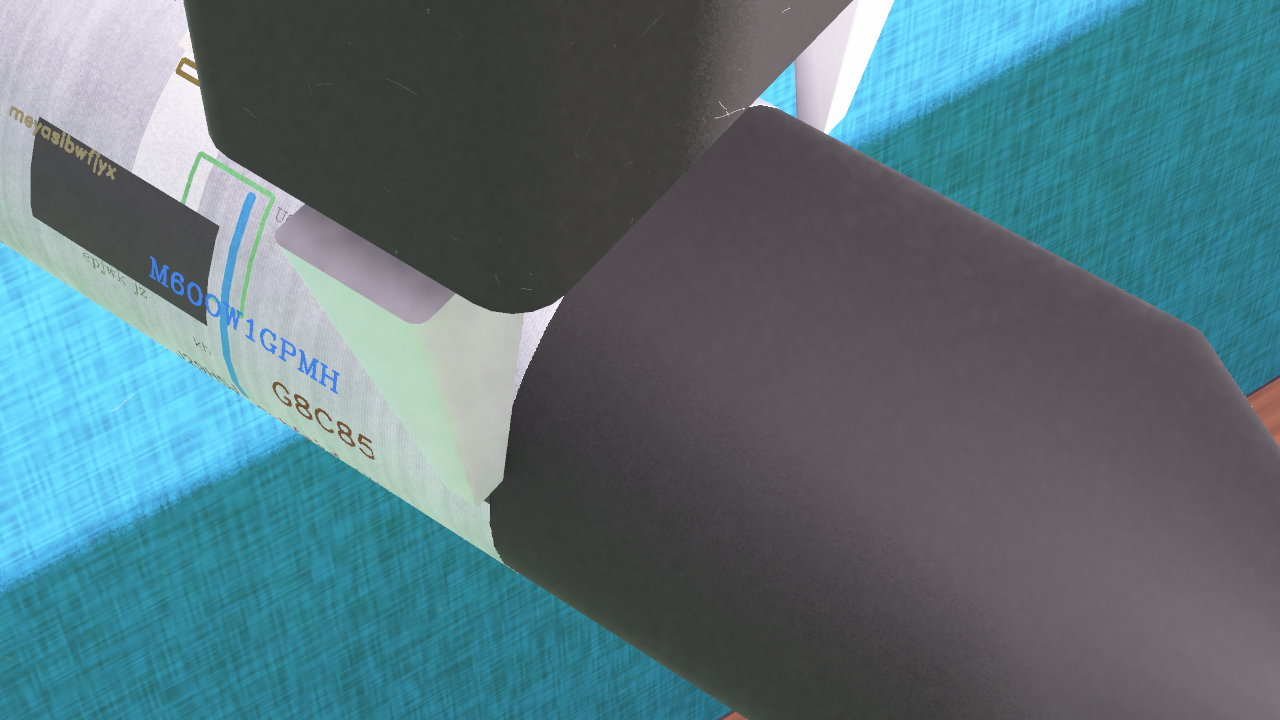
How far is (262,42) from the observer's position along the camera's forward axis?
0.265 metres

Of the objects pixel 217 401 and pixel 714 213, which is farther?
pixel 217 401

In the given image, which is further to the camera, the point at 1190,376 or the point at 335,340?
the point at 335,340

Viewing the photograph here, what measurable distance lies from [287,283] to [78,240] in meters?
0.047

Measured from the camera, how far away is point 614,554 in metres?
0.350

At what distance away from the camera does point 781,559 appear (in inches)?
13.11

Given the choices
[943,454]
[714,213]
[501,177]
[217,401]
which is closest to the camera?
[501,177]

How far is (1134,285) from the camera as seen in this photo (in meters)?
1.319

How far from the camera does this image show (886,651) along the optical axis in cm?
32.8

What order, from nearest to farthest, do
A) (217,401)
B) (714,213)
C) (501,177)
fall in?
(501,177)
(714,213)
(217,401)

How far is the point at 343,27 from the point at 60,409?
2.107 feet

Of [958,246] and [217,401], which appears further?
[217,401]

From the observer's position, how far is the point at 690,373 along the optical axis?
0.338 meters

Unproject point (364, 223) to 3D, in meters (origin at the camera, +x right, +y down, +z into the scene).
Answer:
(-0.033, -0.016, 0.278)

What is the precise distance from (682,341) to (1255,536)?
3.38 inches

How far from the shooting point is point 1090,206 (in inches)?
48.40

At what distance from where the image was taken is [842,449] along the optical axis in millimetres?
329

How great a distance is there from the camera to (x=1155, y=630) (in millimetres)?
322

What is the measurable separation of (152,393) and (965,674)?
613 mm

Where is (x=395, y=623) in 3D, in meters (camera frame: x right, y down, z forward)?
(-0.115, 0.124, 1.093)

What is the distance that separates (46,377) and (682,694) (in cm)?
55.5

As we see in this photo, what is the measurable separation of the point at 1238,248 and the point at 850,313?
1.081 meters

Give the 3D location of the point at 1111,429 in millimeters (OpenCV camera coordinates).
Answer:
(66, 10, 325)
